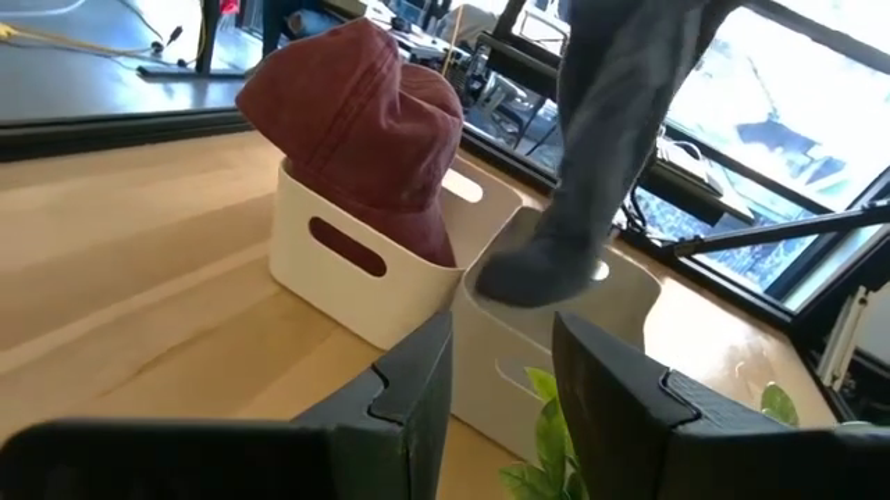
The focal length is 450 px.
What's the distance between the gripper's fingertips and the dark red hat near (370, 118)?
About 20.2 cm.
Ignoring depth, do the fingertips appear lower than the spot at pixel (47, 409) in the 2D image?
No.
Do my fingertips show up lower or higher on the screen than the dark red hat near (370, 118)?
Lower.
